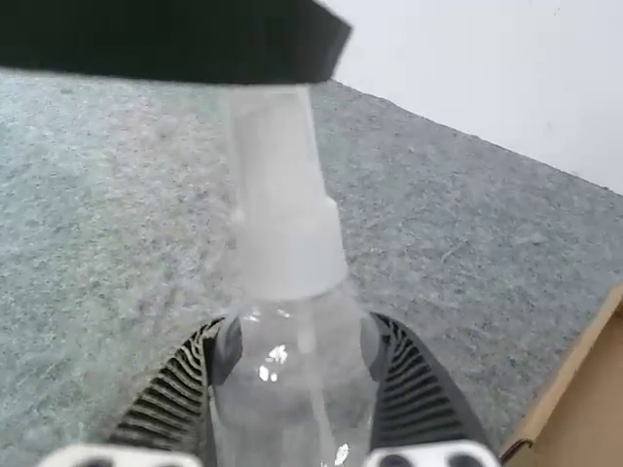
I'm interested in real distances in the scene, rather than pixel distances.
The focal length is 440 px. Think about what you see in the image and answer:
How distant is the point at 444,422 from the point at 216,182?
305 mm

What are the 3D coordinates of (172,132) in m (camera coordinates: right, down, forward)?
(-0.135, -0.093, 0.403)

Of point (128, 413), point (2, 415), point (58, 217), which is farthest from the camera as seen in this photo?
point (58, 217)

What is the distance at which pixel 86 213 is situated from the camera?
325 mm

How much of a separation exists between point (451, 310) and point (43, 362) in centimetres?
24.2

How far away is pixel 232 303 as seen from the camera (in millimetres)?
276

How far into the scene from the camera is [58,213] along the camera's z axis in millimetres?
324

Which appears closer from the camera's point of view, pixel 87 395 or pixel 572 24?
pixel 87 395

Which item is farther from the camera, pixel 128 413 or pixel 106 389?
pixel 106 389

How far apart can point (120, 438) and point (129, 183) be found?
30.6cm

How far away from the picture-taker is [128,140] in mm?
390

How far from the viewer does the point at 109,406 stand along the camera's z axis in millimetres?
229

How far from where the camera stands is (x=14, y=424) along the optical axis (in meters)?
0.220

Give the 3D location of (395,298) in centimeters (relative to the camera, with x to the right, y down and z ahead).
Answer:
(5.0, 4.2, 28.6)

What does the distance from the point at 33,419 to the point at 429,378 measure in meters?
0.220

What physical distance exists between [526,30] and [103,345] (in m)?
0.400

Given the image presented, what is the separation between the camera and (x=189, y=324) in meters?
0.265

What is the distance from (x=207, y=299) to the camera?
27.8cm

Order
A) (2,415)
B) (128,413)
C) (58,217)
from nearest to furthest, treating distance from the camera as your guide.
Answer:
(128,413)
(2,415)
(58,217)

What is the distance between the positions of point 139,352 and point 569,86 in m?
0.391

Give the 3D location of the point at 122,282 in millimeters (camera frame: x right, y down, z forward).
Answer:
(-128, 31, 284)

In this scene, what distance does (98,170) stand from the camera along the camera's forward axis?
0.359 meters
